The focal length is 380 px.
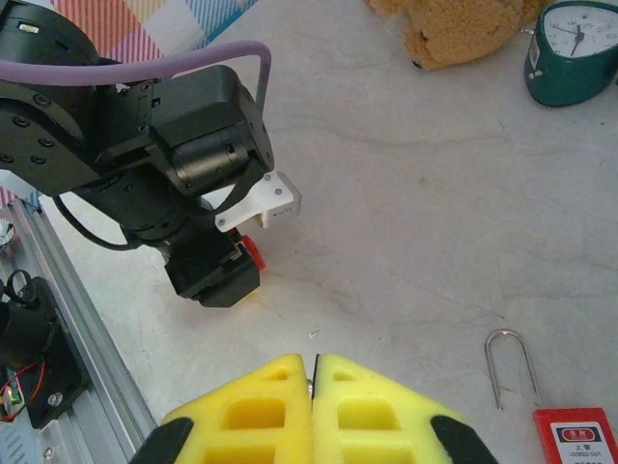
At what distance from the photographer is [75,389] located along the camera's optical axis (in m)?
0.39

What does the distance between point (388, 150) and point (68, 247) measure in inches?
17.80

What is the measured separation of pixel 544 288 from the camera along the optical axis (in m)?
0.30

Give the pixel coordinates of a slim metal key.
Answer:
[315,372]

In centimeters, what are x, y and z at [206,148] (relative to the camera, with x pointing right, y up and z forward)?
(-5.7, 5.0, 22.1)

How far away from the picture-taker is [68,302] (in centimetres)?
46.8

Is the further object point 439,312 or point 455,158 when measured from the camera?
point 455,158

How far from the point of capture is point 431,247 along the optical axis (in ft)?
1.15

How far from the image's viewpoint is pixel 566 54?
0.34 m

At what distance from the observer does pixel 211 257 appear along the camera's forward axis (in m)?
0.31

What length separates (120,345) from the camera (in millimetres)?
416

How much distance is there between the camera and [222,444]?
5.8 cm

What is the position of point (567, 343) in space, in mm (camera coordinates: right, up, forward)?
(195, -82, 278)

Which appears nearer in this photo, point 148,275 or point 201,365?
point 201,365

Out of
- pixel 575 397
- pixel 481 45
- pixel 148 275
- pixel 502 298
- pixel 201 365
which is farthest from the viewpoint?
pixel 148 275

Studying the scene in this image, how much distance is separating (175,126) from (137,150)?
3.0 cm

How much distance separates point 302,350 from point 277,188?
0.15 meters

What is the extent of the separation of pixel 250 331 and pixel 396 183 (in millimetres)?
211
